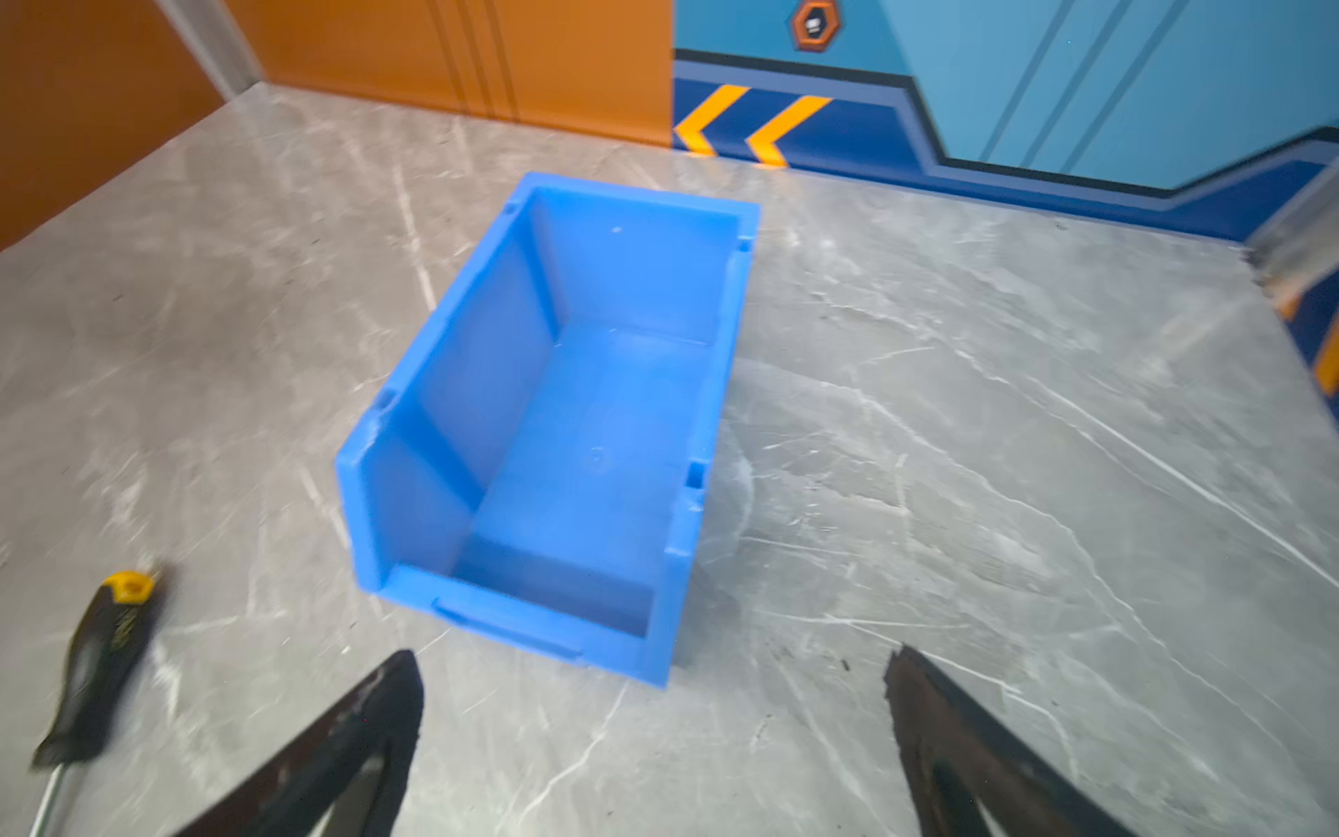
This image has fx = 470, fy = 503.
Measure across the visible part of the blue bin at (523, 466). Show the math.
Physical span ≈ 15.0 cm
Opposite edges: (386, 381), (714, 446)
Span in the image = √((714 − 386)² + (446 − 381)²) = 334 px
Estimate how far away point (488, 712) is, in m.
0.24
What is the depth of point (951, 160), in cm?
47.2
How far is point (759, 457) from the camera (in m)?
0.31
